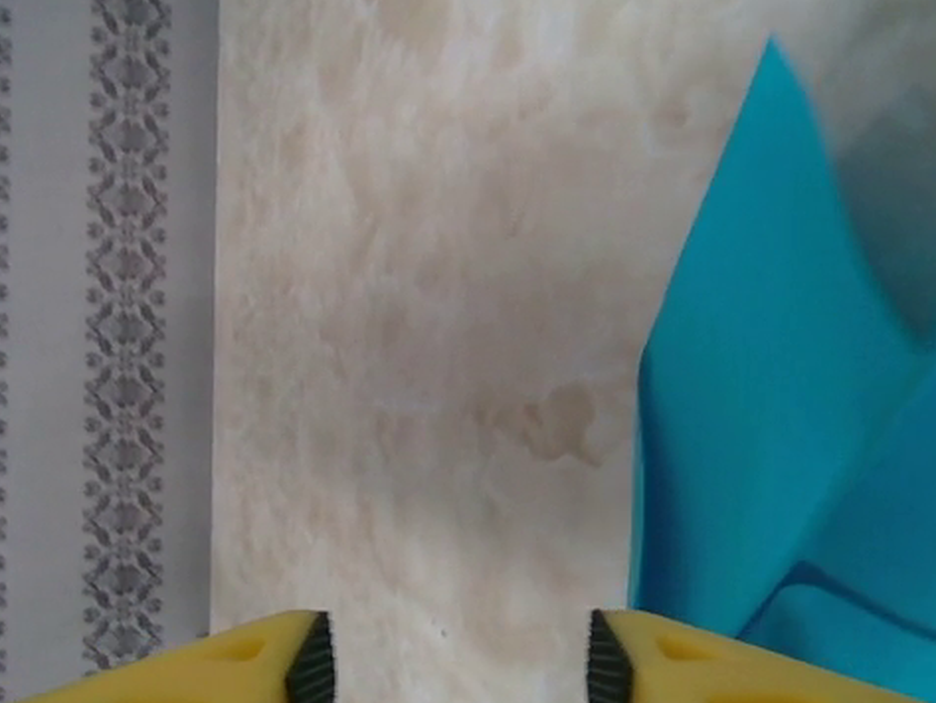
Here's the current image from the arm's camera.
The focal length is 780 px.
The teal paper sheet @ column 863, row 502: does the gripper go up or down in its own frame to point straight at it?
Down.
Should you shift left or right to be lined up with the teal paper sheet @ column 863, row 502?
Right.
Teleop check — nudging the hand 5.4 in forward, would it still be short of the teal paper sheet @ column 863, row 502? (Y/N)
N.
